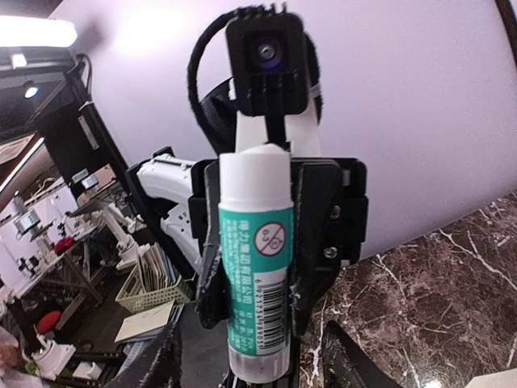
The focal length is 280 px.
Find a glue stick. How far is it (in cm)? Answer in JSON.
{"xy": [255, 206], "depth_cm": 7.8}
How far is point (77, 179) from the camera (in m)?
0.69
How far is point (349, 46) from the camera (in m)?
0.47
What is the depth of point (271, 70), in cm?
12.1
